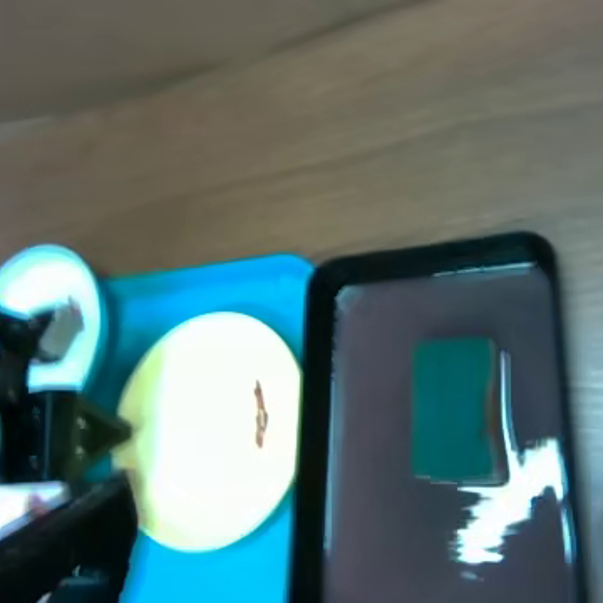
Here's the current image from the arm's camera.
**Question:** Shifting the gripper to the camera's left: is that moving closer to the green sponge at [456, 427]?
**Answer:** No

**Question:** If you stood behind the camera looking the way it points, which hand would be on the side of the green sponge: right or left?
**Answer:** Right

